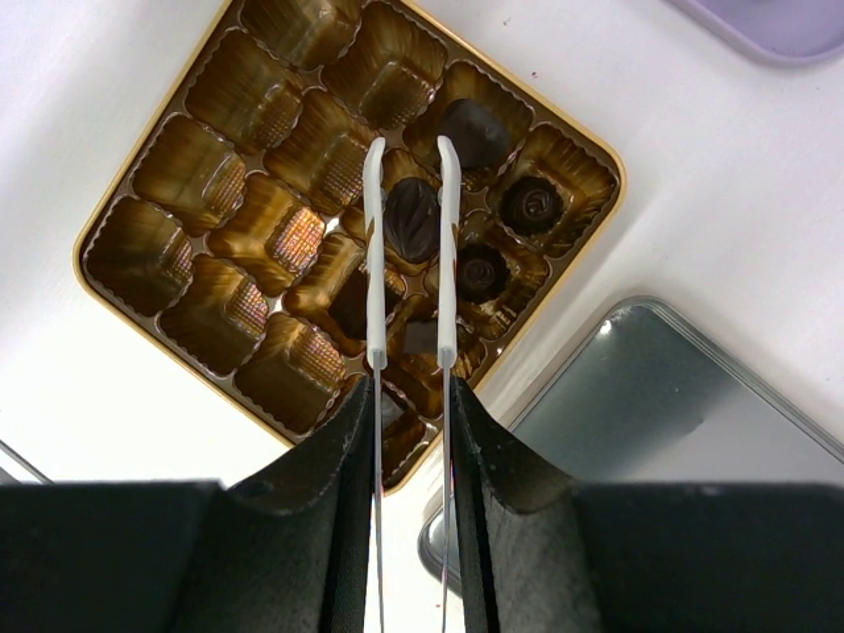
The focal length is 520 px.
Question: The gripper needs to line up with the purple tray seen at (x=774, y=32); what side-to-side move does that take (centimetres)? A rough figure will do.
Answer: 17 cm right to line up with the purple tray seen at (x=774, y=32).

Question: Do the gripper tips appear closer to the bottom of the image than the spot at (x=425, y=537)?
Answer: No.

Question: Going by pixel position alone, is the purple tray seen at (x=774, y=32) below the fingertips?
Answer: No.

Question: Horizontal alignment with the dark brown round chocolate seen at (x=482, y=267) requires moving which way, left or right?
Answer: That's right.

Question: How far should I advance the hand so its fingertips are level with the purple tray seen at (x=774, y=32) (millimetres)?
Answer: 177 mm.

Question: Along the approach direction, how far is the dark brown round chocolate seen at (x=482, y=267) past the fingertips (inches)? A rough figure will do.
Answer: It's 4 in.

